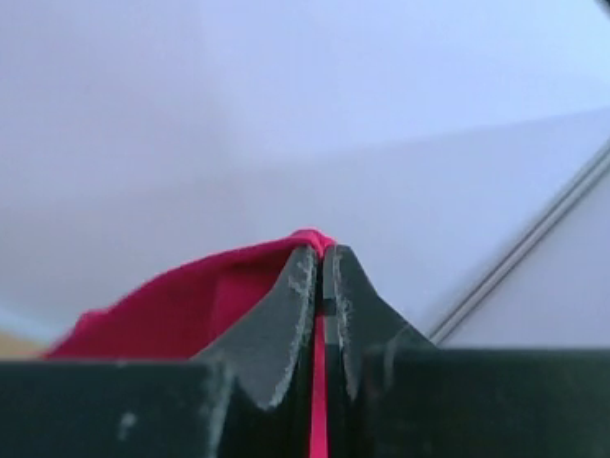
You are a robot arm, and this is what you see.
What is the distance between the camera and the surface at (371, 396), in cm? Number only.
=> 4.2
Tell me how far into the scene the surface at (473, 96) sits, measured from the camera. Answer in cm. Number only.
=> 99.8
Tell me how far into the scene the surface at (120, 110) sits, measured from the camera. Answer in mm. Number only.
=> 860
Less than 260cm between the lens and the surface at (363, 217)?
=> yes
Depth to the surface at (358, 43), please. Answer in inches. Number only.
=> 35.2
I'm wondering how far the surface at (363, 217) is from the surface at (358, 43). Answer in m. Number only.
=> 0.306
